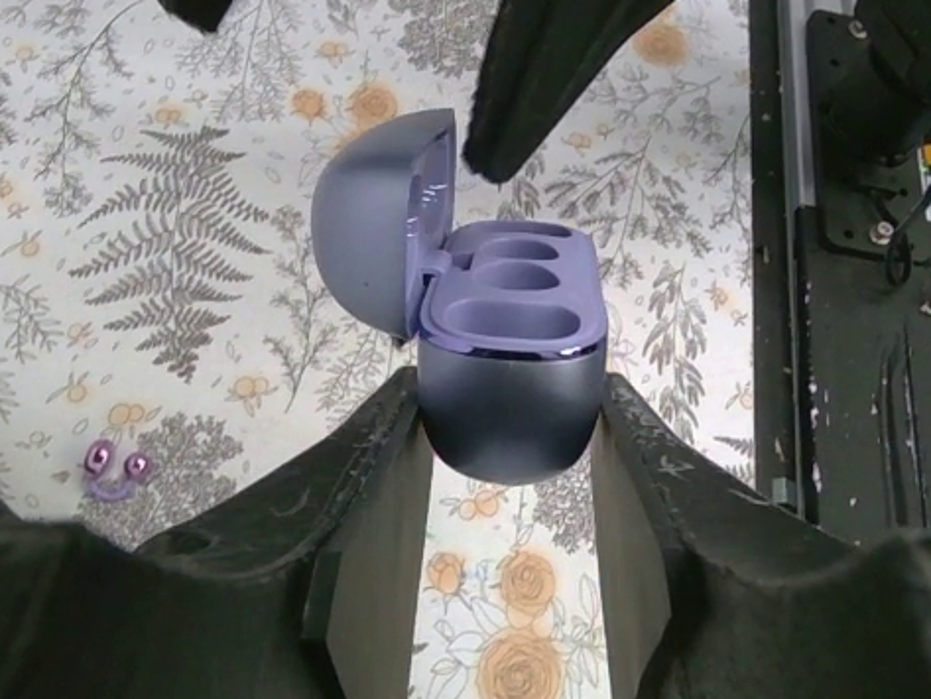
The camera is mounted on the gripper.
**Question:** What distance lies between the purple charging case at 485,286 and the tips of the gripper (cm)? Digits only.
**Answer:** 3.4

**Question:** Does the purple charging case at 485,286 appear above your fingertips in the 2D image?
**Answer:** yes

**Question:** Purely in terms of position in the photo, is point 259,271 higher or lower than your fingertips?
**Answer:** higher

